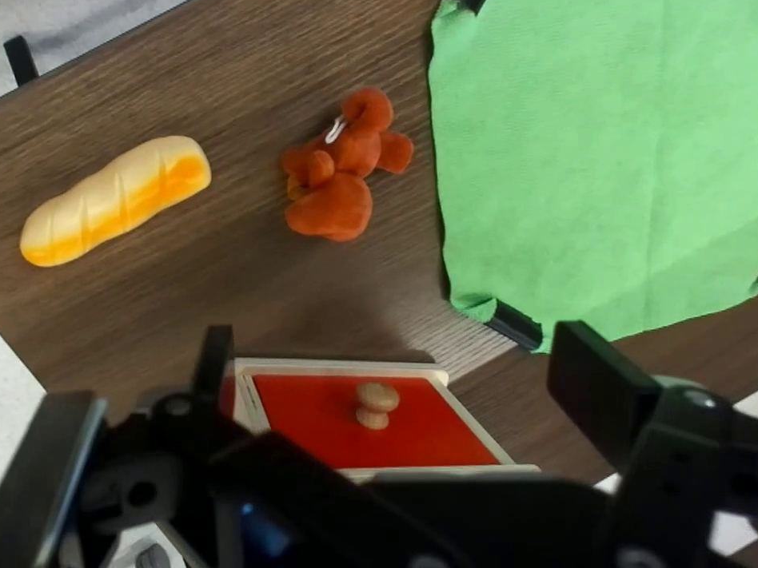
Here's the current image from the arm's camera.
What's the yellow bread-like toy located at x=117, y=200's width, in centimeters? About 3.2 cm across.
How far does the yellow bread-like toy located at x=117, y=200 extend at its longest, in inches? It comes to about 4.0 in.
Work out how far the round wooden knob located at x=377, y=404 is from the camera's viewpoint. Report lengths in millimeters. About 310 mm from the camera.
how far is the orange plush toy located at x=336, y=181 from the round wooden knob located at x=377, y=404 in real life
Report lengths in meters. 0.119 m
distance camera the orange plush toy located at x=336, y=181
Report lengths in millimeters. 296 mm from the camera.
